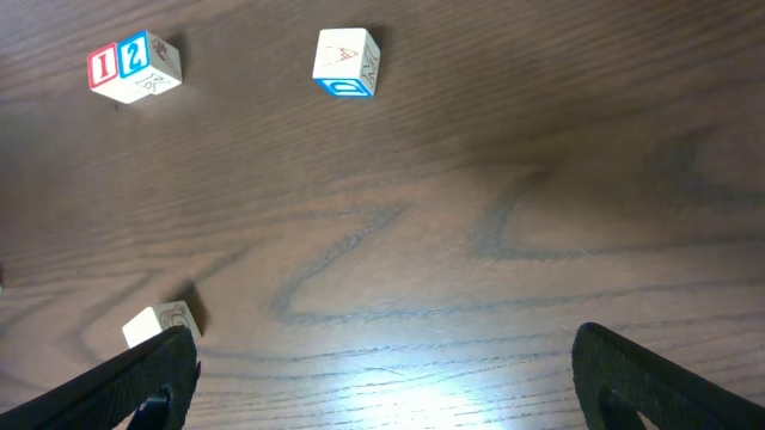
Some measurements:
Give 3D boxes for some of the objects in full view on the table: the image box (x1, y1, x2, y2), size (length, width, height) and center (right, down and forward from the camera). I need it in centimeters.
white toy block: [313, 29, 380, 98]; [3.3, 3.2, 2.8]; [-1.9, -8.9, 23.7] cm

